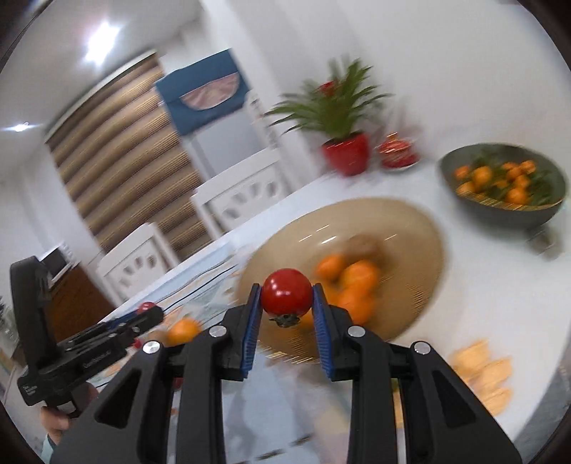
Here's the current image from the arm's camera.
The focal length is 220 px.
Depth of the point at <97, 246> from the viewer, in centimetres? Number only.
152.1
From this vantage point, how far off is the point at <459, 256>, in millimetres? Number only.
238
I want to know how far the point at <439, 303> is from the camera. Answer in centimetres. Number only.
20.5
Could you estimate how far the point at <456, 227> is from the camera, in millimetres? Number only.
280
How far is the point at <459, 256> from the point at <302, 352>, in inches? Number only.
9.7
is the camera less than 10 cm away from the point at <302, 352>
no
